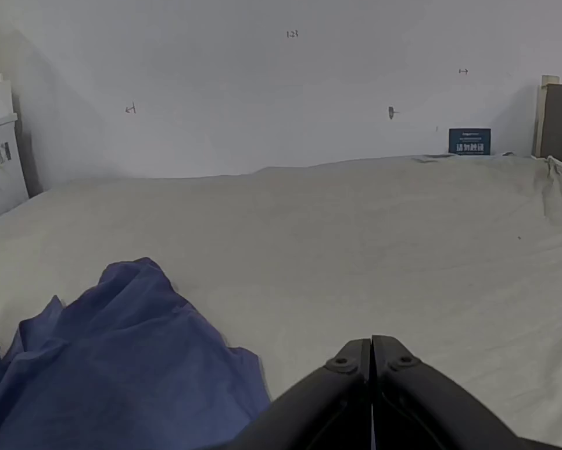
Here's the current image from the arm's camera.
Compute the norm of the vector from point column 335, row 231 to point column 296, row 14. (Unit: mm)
784
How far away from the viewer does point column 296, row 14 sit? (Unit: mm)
960
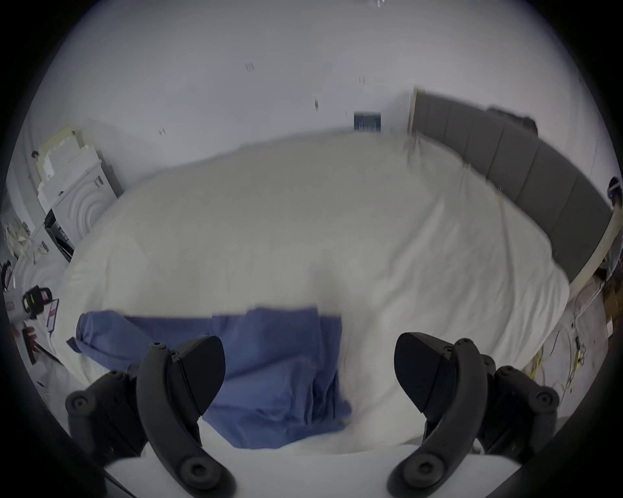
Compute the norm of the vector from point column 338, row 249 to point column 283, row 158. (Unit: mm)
495
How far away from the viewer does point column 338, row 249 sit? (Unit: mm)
340
